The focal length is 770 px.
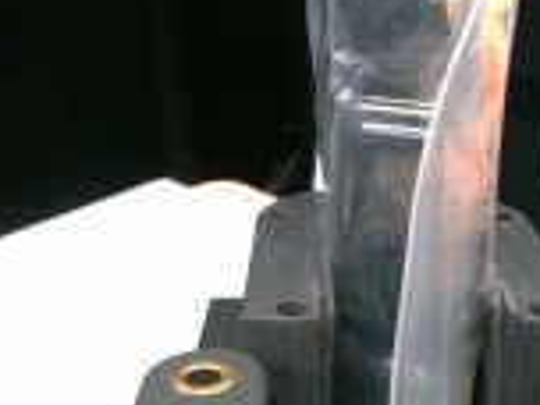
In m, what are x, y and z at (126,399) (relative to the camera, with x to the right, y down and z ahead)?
(-0.064, 0.088, 0.345)

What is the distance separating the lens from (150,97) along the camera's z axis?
1.31 metres

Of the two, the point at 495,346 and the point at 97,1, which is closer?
the point at 495,346

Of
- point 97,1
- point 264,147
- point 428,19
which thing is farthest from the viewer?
point 264,147

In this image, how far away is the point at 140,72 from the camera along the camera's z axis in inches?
50.62

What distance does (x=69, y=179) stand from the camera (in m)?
1.25

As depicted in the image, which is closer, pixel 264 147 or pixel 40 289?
pixel 40 289

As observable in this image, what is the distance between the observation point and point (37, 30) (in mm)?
1160

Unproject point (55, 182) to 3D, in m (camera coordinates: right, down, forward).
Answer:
(-0.336, -0.029, 1.241)

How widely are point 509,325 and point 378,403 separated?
0.69 inches

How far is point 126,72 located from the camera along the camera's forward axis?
1270 mm

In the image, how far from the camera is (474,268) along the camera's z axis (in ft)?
0.26

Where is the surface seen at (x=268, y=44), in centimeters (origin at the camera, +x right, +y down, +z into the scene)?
(0.0, -29.0, 144.1)

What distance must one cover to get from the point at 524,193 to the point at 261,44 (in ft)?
2.00

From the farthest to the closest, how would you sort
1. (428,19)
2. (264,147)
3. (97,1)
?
(264,147)
(97,1)
(428,19)

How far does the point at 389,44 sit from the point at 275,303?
0.03 metres

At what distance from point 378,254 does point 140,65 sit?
48.82 inches

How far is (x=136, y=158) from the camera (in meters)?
1.32

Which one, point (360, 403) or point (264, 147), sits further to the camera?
point (264, 147)

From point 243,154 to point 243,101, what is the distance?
10.1 cm

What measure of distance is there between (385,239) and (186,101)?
1.30m

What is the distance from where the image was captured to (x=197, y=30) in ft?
4.37

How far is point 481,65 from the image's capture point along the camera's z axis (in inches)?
2.98
